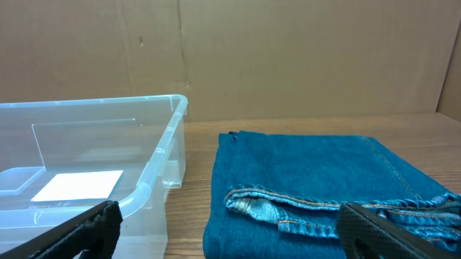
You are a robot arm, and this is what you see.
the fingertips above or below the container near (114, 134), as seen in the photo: below
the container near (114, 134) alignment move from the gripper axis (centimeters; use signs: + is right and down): [-21.4, 11.7]
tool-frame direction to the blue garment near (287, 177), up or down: down
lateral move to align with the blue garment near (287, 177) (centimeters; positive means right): 8.2
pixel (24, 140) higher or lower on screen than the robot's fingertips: higher
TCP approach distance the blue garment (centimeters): 20.2
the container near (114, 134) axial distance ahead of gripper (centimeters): 31.5
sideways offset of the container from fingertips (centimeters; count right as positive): -21.4
